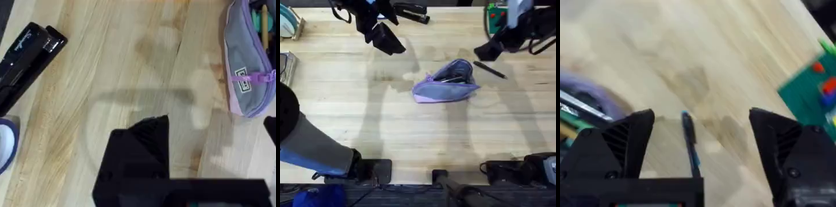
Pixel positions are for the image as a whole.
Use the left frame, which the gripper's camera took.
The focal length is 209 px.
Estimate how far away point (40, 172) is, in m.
0.372
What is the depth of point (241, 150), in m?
0.389
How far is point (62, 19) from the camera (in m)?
0.388
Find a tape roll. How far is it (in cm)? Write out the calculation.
Location: (1, 144)
Edges: (3, 118), (3, 171)
Size in pixels = 171 - 118 = 53 px
True size ≈ 9.0 cm
Depth = focal length × true size / size in pixels = 209 × 9.0 / 53 = 35.5 cm
